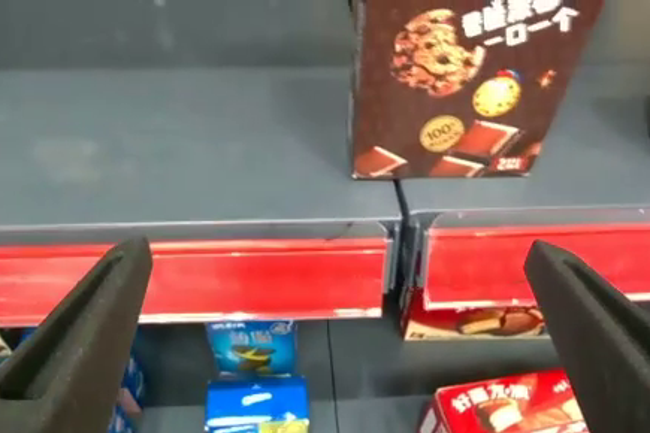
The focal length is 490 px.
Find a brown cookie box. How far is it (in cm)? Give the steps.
Location: (466, 61)
Edges: (353, 89), (564, 89)
Apparent size = 564 - 353 = 211 px
Real size ~ 8.8 cm
Distance = focal length * real size / apparent size = 490 * 8.8 / 211 = 20.4 cm
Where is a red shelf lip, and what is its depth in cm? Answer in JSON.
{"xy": [274, 278], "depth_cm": 22.7}
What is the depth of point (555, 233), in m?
0.222
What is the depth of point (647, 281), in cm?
23.7
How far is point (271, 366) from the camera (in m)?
0.584
